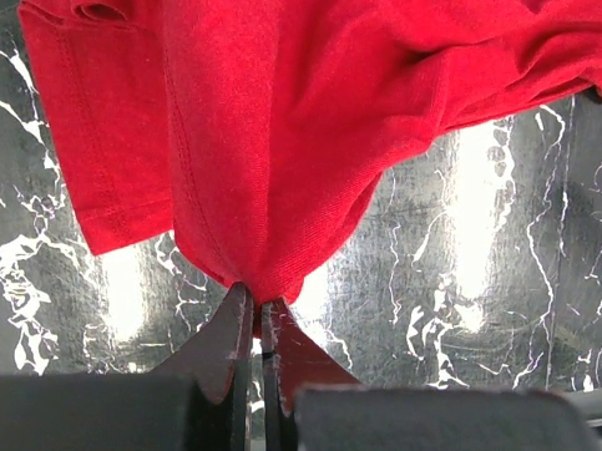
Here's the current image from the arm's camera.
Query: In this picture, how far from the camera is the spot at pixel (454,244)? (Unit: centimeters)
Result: ~32.4 cm
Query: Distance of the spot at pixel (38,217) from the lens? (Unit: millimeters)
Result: ~269 mm
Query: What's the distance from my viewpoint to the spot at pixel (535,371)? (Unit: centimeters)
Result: ~35.9 cm
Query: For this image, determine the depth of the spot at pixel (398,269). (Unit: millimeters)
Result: ~320 mm
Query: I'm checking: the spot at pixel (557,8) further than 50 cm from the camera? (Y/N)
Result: N
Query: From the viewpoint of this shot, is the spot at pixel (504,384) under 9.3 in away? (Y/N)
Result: N
